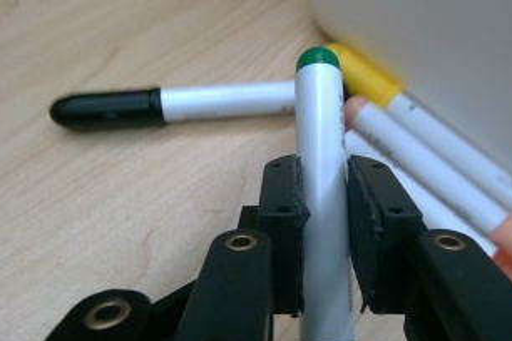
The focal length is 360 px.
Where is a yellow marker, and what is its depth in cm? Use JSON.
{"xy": [368, 82], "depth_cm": 18.1}
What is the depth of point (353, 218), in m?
0.10
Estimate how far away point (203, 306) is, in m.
0.06
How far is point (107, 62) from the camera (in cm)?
18.6
